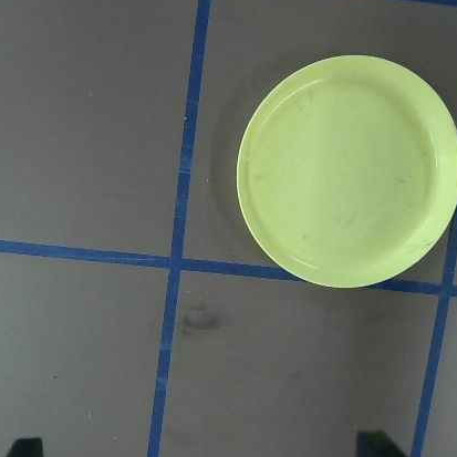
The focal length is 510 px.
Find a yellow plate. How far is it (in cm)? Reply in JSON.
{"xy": [350, 172], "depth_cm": 42.7}
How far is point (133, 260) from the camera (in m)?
0.433
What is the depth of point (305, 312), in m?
0.445
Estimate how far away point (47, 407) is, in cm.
44.7
